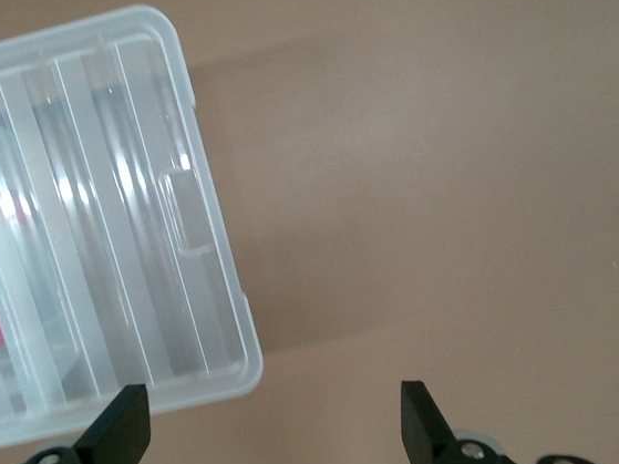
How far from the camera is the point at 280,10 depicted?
1.879 feet

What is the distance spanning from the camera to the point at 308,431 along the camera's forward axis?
2.122 ft

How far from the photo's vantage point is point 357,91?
586mm

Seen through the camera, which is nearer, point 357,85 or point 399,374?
point 357,85

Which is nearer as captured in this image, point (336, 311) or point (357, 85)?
point (357, 85)

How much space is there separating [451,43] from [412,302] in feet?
1.189

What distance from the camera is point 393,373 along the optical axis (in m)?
0.636

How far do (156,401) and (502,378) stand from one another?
49.2 cm

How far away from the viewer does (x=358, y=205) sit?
60.6 centimetres

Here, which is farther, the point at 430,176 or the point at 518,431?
the point at 518,431

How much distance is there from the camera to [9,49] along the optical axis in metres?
0.421

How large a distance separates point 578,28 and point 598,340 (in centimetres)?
44.3

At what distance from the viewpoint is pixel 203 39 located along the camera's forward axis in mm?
577

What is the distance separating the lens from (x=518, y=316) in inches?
24.66

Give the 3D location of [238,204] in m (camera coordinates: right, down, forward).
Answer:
(-0.100, -0.039, 0.606)

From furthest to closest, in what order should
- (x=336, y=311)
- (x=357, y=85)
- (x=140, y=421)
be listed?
1. (x=336, y=311)
2. (x=357, y=85)
3. (x=140, y=421)

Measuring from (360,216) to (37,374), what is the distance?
1.443 feet

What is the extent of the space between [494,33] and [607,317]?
438 mm

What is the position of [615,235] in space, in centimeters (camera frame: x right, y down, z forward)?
(43.7, 0.5, 61.2)

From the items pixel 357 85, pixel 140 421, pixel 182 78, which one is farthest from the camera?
pixel 357 85

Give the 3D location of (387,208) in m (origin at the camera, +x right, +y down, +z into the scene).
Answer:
(0.109, -0.033, 0.607)

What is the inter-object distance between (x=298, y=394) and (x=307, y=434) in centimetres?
6.6

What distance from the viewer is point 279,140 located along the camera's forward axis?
59.4cm
